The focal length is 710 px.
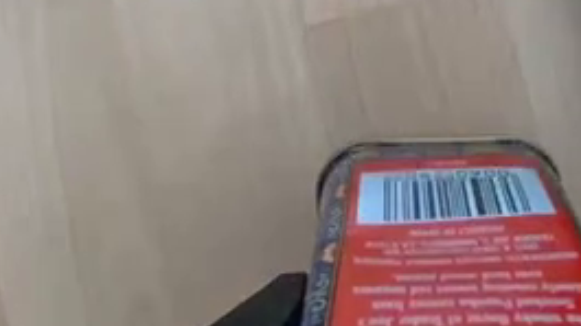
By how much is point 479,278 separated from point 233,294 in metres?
0.099

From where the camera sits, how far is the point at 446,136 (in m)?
0.162

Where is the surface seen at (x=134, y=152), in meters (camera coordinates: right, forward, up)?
(-0.038, 0.183, 0.003)

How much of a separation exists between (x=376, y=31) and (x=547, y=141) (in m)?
0.047

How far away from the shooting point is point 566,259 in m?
0.089

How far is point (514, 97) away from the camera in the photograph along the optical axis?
158 mm

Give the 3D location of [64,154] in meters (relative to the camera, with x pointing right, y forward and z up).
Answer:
(-0.056, 0.189, 0.002)

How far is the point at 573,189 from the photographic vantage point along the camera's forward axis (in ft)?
0.504

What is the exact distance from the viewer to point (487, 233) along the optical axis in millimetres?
97

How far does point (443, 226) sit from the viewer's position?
0.101 metres

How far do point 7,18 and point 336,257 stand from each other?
13.4cm

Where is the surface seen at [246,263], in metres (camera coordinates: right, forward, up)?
(-0.010, 0.175, -0.024)

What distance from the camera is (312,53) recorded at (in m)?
0.171

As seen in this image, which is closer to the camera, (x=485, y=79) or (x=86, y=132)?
(x=485, y=79)

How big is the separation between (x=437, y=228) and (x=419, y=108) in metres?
0.068

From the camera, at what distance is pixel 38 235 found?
0.191 metres

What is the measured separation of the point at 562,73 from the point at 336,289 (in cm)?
9.4

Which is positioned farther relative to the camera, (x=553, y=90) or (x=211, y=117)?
(x=211, y=117)

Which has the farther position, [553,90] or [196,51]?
[196,51]

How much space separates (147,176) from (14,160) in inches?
1.46

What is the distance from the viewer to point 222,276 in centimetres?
17.6
